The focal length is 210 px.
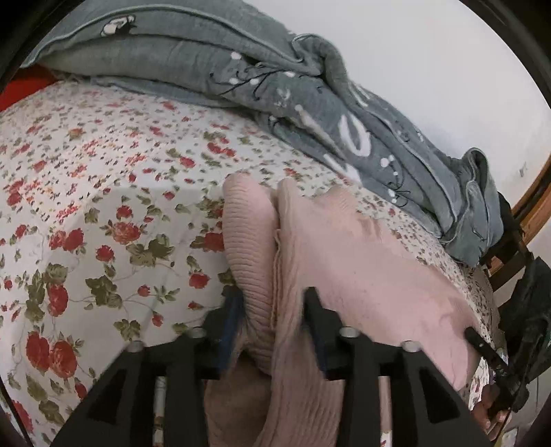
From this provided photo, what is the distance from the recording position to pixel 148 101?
0.878 ft

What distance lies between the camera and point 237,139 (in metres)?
0.302

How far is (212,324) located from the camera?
0.084 metres

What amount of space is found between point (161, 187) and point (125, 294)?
10.6 cm

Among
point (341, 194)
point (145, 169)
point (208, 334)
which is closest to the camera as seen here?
point (208, 334)

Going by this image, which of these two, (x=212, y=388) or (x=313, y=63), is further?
(x=313, y=63)

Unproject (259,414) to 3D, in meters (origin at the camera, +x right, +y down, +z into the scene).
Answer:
(-0.008, 0.101, 0.091)

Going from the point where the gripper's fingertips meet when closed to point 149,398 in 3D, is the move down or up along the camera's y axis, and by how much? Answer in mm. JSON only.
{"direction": "down", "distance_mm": 21}

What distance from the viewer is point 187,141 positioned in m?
0.239

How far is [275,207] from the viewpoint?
17.8cm

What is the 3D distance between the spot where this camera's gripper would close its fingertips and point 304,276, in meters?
0.024

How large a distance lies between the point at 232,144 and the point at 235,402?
30.6cm

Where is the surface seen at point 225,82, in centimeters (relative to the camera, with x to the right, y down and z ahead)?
(-8.1, -27.0, 28.3)

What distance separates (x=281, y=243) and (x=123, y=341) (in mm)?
120

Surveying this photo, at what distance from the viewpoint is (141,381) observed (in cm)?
4.9

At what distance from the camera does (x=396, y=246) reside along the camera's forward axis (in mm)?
291

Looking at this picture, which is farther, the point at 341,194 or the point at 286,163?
the point at 286,163

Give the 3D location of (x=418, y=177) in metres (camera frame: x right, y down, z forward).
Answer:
(0.343, -0.144, 0.394)

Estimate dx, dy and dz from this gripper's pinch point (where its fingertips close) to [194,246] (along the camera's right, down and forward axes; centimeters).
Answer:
(-5.8, -2.9, 2.2)

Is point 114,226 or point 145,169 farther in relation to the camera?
point 145,169

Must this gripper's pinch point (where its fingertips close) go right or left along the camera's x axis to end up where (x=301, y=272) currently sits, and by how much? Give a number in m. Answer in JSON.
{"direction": "right", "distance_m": 0.019}

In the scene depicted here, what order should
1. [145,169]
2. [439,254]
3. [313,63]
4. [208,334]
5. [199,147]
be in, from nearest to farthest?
1. [208,334]
2. [145,169]
3. [199,147]
4. [313,63]
5. [439,254]

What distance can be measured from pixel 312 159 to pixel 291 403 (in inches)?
15.09

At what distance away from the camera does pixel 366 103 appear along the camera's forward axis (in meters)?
0.405

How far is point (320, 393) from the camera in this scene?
0.088m

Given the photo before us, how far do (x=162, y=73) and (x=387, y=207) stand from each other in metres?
0.527
